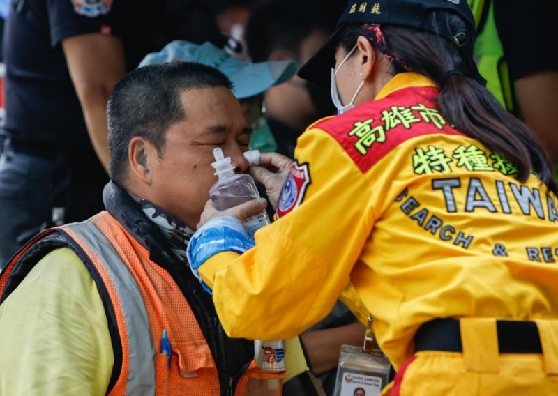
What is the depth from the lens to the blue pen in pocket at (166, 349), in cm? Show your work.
Edges: (164, 329), (169, 369)
Physical size parallel to the image plane: about 11.1 cm
Size in pixels = sqrt((169 - 164)^2 + (369 - 329)^2) = 40 px
Focal length: about 1780 px
Depth = focal length * physical size / size in pixels = 1780 * 11.1 / 40 = 493.9 cm
